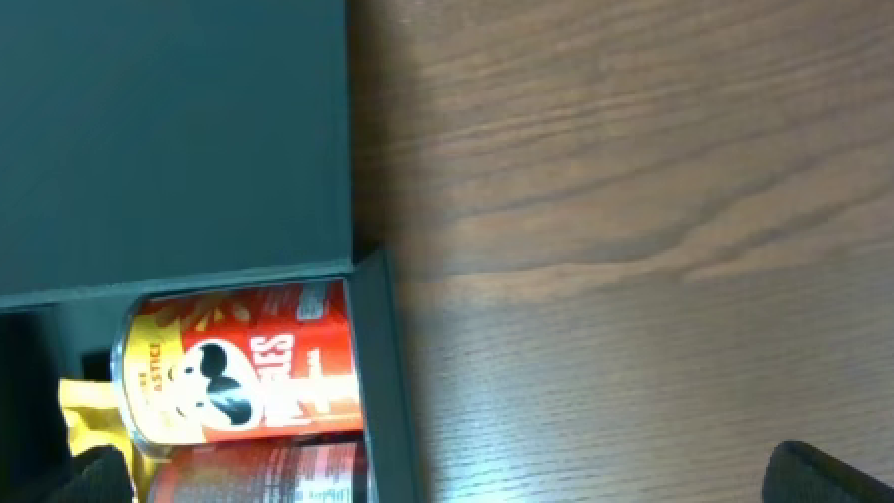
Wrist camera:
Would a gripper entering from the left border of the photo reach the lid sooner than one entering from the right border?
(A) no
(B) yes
B
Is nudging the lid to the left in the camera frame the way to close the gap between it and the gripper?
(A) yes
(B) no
B
